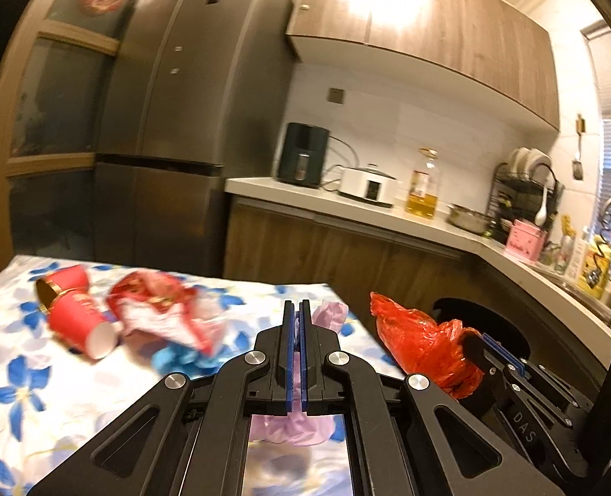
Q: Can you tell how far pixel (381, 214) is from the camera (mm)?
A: 843 millimeters
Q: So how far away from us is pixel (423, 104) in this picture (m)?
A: 1.173 meters
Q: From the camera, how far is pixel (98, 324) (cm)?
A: 20.1 centimeters
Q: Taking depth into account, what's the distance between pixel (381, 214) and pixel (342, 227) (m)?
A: 0.146 meters
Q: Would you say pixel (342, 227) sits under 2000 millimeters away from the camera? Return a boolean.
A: True
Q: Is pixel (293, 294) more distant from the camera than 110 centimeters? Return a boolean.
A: False
